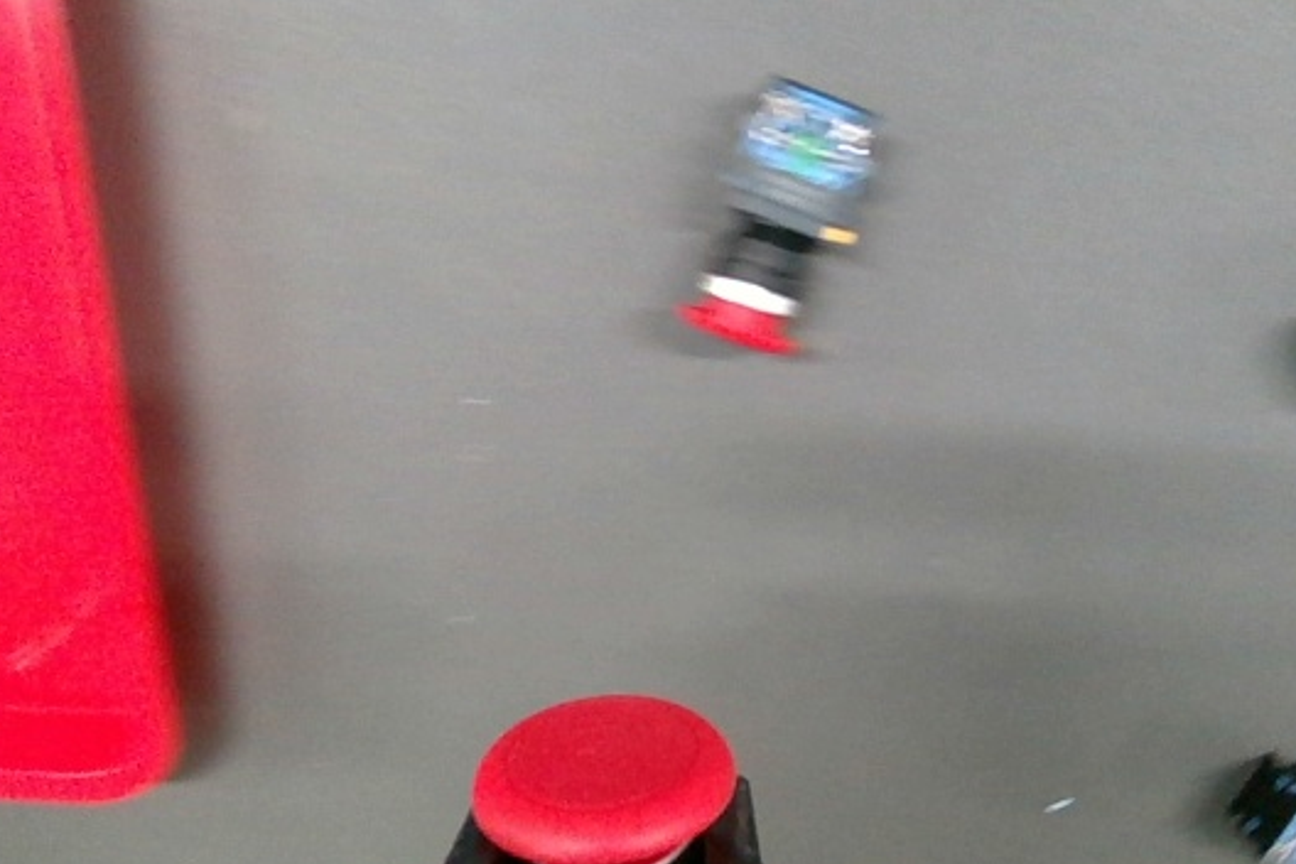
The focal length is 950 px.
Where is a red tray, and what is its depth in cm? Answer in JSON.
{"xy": [28, 688], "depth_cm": 38.2}
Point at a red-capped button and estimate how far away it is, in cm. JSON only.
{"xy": [597, 786], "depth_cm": 13.0}
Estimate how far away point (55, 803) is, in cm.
40.4
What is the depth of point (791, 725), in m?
0.378
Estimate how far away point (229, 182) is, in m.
0.316
